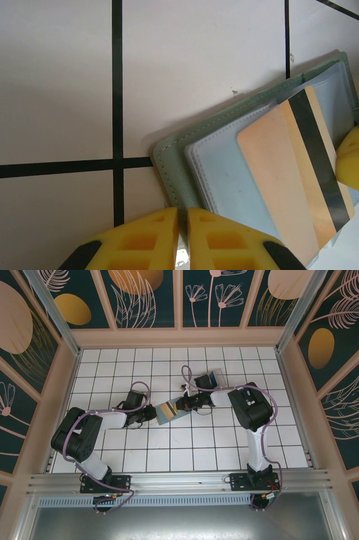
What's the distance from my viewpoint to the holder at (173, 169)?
8.9 cm from the camera.
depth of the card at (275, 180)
Maybe 10.9 cm.
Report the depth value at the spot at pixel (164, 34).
The camera is 9.3 cm from the spot at pixel (164, 34).
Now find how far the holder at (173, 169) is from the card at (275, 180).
About 5.4 cm apart.
